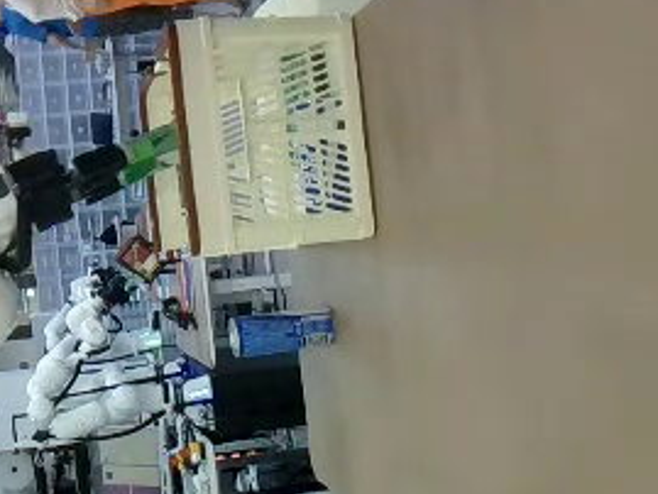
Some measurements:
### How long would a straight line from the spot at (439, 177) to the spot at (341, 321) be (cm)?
Approx. 34.3 cm.

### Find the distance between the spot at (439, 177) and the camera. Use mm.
Approx. 761 mm.

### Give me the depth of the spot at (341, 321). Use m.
Approx. 1.060 m.

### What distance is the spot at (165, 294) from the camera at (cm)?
Approx. 333.5 cm.

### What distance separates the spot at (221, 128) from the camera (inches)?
Approx. 34.3 in.

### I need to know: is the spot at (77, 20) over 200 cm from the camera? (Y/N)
Y.

